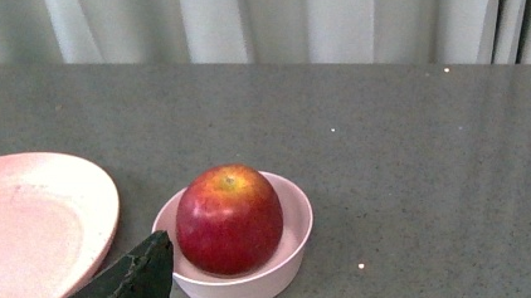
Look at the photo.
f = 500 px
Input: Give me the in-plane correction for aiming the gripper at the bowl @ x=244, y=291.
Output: Left by 7.5cm, down by 20.3cm.
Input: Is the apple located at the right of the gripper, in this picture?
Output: No.
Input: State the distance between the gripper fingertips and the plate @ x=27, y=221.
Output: 44.4cm.
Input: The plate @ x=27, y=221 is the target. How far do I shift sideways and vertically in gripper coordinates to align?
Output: Left by 28.4cm, down by 21.7cm.
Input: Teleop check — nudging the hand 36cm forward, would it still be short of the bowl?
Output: No.
